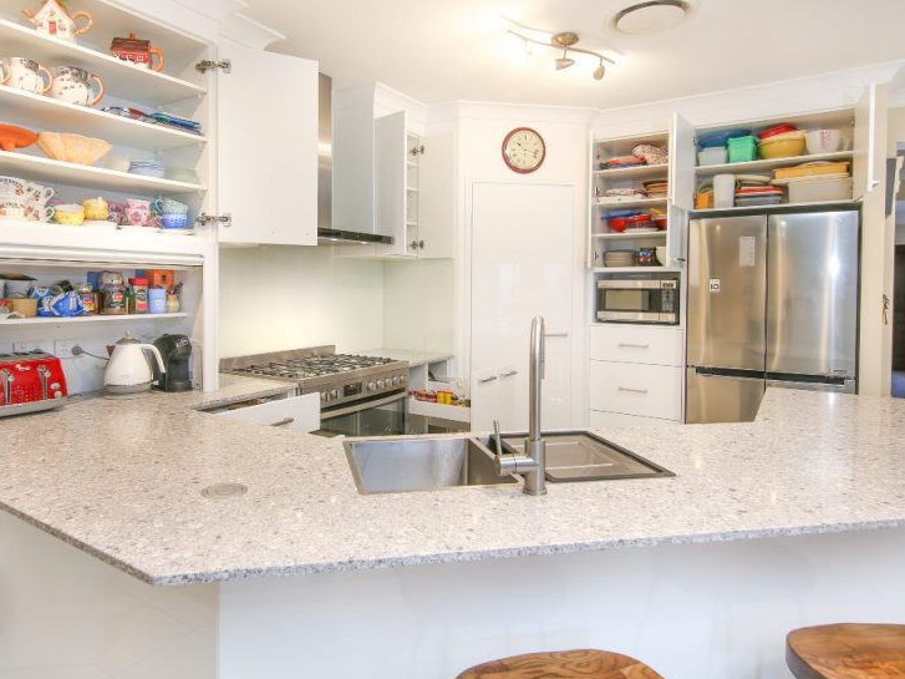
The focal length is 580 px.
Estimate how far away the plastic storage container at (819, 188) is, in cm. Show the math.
Opposite edges: (787, 191), (852, 187)
Real size: about 35.1 cm
Apparent size = sqrt((852 - 787)^2 + (191 - 187)^2) = 65 px
Depth = focal length * real size / apparent size = 580 * 35.1 / 65 = 313.2 cm
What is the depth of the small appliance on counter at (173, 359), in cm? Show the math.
Opposite edges: (173, 333), (173, 392)
Real size: about 21.7 cm
Apparent size = 392 - 333 = 59 px
Depth = focal length * real size / apparent size = 580 * 21.7 / 59 = 213.3 cm
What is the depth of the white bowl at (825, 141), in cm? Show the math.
Opposite edges: (805, 143), (843, 139)
Real size: about 20.4 cm
Apparent size = sqrt((843 - 805)^2 + (143 - 139)^2) = 38 px
Depth = focal length * real size / apparent size = 580 * 20.4 / 38 = 311.4 cm
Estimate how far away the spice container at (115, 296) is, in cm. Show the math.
Opposite edges: (112, 272), (113, 315)
Real size: about 15.4 cm
Apparent size = sqrt((113 - 112)^2 + (315 - 272)^2) = 43 px
Depth = focal length * real size / apparent size = 580 * 15.4 / 43 = 207.7 cm
